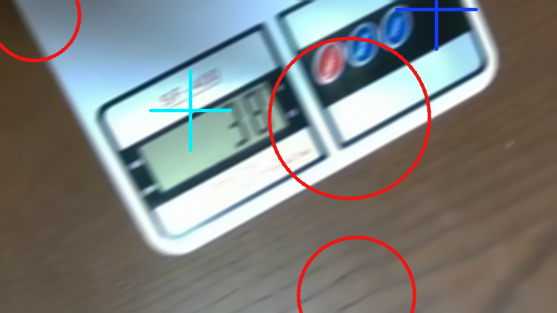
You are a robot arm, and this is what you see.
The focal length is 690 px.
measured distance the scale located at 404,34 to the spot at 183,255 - 0.119 m.
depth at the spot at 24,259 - 0.252 m.
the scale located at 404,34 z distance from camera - 0.259 m.
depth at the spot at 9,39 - 0.251 m.
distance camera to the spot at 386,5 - 0.256 m.
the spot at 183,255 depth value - 0.263 m.
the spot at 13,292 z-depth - 0.252 m.
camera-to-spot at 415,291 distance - 0.279 m.
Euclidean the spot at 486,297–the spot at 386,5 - 0.127 m.
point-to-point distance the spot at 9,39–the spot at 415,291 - 0.186 m.
